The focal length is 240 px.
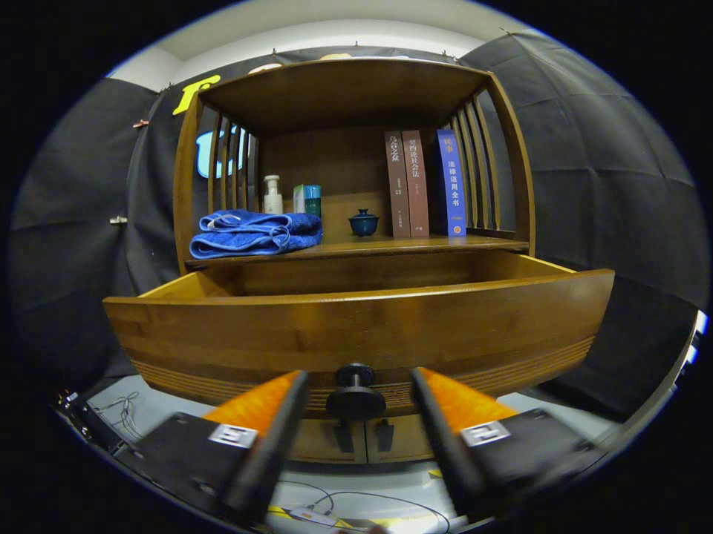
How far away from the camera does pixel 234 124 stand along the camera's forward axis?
440mm

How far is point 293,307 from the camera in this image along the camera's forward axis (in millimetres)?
151

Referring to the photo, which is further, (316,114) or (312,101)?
(316,114)

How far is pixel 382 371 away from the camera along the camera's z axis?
0.161 m

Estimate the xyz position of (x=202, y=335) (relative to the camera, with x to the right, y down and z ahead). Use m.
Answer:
(-0.121, 0.060, 0.156)

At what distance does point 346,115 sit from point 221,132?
0.310 m

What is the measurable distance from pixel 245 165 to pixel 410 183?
40.3 centimetres

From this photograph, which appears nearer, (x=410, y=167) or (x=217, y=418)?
(x=217, y=418)

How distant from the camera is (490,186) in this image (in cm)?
37.9

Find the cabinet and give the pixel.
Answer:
[356, 245]

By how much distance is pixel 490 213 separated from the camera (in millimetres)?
440

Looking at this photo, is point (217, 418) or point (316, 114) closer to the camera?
point (217, 418)

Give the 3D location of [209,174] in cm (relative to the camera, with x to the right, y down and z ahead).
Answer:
(-28.5, -20.8, 37.5)

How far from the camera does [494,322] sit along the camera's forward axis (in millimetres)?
155

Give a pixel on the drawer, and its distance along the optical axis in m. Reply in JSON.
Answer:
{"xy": [356, 326], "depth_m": 0.154}

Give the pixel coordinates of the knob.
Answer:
(356, 393)

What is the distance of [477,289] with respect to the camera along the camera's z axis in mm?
151

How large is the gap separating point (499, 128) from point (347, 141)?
76.8cm

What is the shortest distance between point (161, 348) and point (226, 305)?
0.357 feet

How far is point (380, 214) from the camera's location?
64.1 cm
